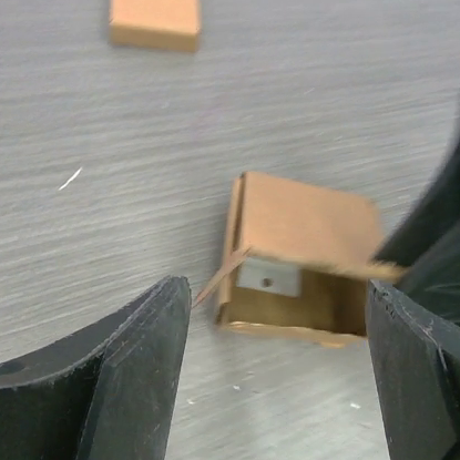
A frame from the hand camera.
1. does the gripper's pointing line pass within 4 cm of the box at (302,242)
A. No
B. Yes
A
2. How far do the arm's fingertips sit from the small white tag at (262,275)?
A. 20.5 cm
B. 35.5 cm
A
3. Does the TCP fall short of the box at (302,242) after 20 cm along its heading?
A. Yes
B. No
B
